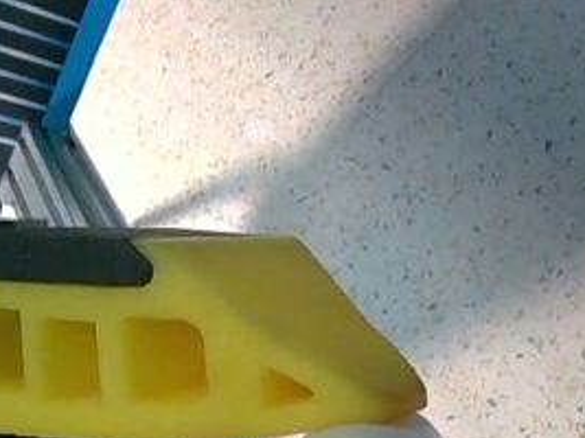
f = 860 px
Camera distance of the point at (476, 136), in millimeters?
331

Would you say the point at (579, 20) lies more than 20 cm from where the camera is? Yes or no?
yes

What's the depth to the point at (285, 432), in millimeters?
100

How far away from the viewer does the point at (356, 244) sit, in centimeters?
37.2

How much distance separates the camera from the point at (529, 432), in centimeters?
28.3

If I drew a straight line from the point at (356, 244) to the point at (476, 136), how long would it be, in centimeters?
7.3

